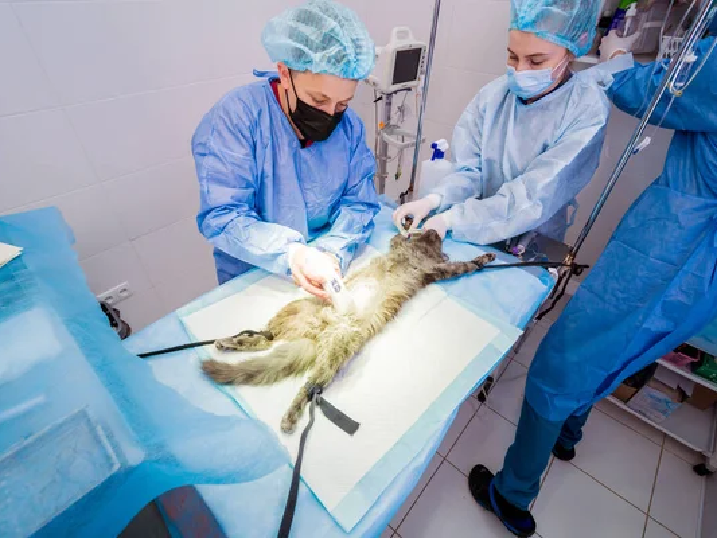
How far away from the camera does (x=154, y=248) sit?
235cm

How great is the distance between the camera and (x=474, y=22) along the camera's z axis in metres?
2.51

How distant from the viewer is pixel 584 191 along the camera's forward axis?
2.59 meters

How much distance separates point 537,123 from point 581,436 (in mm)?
1846

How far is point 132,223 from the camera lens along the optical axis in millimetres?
2183

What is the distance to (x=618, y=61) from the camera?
59.2 inches

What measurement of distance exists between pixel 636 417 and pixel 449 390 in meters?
2.17

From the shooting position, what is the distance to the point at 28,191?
176 centimetres

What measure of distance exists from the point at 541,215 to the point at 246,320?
1291 mm

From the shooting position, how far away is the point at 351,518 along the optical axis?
79cm

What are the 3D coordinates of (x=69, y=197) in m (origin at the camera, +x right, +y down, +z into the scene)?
(-1.54, -0.38, 1.89)

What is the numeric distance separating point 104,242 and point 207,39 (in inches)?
53.3

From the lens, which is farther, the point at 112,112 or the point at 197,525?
the point at 112,112

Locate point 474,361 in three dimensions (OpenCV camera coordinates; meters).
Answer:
(0.38, 0.30, 1.12)

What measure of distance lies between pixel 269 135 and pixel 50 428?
1.15 meters

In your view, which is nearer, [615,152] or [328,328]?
[328,328]

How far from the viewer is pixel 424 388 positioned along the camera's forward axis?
1.05 meters

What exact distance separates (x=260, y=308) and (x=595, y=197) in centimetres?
260

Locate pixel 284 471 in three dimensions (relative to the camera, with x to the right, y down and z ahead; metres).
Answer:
(-0.19, 0.51, 0.88)

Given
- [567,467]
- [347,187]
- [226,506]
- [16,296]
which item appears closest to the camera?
[226,506]

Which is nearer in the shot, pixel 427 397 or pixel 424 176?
pixel 427 397

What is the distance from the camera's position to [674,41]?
4.41 feet

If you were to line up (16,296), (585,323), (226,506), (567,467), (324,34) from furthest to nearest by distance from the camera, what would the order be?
(567,467)
(585,323)
(324,34)
(16,296)
(226,506)
